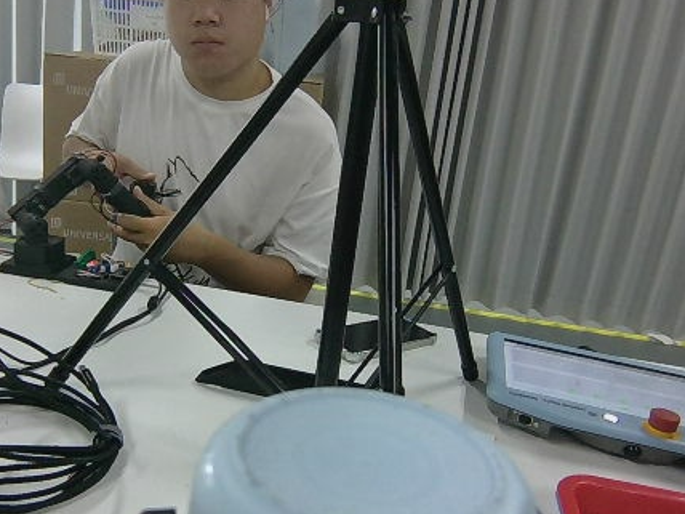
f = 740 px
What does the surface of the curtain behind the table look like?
Grey with vertical folds
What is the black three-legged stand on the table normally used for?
It is a tripod, normally used to hold a camera or similar device steady.
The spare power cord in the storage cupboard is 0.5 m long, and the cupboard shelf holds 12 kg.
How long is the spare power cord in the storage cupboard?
0.5 m
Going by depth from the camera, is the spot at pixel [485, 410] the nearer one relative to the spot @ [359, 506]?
No
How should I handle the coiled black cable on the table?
Keep it loosely coiled and avoid kinking it or pulling it sharply.
